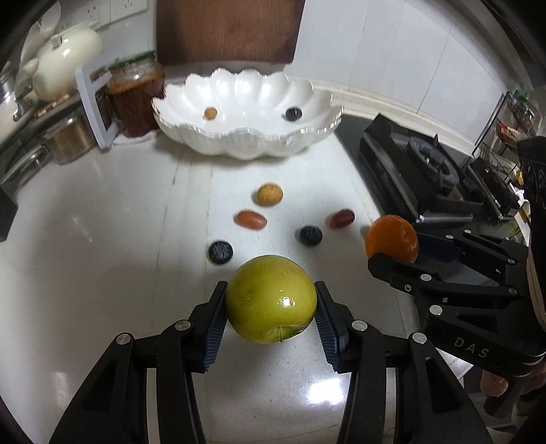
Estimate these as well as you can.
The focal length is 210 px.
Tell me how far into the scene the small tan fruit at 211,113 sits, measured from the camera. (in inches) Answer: ~11.7 inches
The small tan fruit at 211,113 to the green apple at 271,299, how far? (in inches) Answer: ~12.6 inches
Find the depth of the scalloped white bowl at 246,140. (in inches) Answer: ~7.6 inches
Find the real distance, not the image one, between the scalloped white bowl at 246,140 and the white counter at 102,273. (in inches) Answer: ~7.9 inches
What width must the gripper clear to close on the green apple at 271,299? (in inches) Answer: ~1.8 inches
